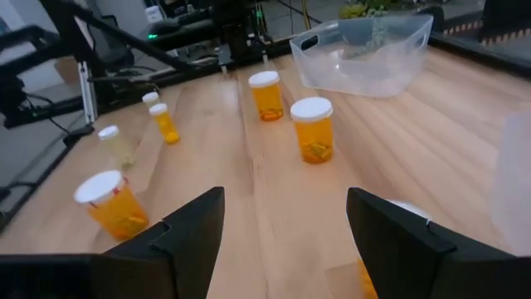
**Question:** In image pixel coordinates, with x growing rightward, does the pale amber medicine bottle seen at x=312, y=110 have a larger x value than the cap seen at x=94, y=190?
**Answer:** yes

**Question:** With y measured downward from the top of the image, whose center has the higher y number, the pale amber medicine bottle seen at x=312, y=110 or the cap seen at x=94, y=190?
**Answer:** the cap

**Question:** In which direction, rightward or leftward from the camera, would a sideways sweep of the cap seen at x=94, y=190 bring it into contact with the pale amber medicine bottle seen at x=312, y=110?
**Answer:** rightward

**Question:** After applying np.flipud to the image, which would appear higher, the pale amber medicine bottle seen at x=312, y=110 or the cap seen at x=94, y=190?
**Answer:** the cap

